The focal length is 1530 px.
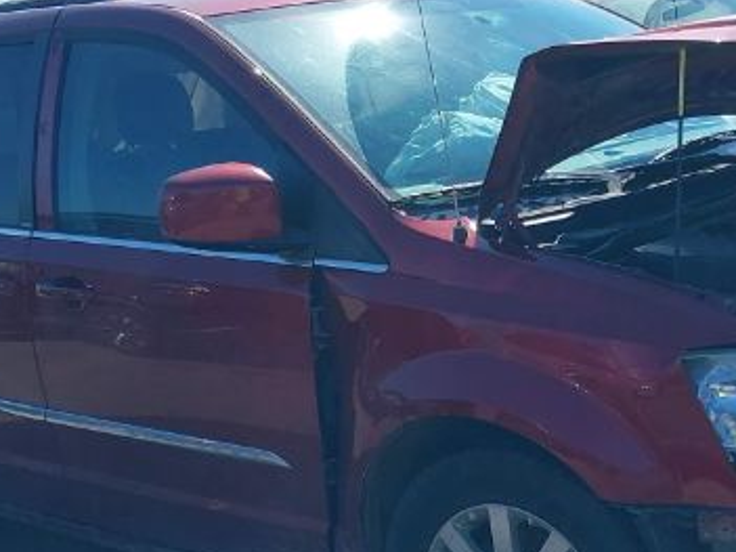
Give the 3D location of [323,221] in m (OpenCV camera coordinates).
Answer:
(-0.12, -0.14, 4.13)

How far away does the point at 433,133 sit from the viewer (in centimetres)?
447

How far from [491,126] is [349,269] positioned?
839mm

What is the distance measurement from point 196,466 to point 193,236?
0.86m

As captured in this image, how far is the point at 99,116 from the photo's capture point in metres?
4.85

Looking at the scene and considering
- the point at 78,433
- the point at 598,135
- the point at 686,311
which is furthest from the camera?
the point at 78,433

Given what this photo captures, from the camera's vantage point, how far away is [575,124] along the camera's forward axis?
4030mm

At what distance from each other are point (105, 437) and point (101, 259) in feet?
1.87

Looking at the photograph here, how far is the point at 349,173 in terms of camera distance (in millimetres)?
4118

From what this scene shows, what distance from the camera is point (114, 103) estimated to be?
4793mm

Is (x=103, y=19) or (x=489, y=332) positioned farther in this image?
(x=103, y=19)

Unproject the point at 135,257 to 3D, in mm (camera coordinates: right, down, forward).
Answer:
(-688, -54, 4591)

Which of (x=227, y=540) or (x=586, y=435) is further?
(x=227, y=540)

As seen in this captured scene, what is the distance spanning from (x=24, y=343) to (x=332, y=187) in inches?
57.5

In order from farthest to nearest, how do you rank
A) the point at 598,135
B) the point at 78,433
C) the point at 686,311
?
1. the point at 78,433
2. the point at 598,135
3. the point at 686,311

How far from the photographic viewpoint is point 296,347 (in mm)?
4141

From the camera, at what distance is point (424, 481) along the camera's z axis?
12.6 ft

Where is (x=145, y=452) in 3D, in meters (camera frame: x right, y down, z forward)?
(-0.68, 0.54, 4.70)

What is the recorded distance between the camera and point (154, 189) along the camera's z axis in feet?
15.2

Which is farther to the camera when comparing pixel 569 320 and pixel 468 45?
pixel 468 45

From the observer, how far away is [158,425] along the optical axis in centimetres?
461

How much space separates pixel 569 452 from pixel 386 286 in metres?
0.70

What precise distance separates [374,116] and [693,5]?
6.15 metres
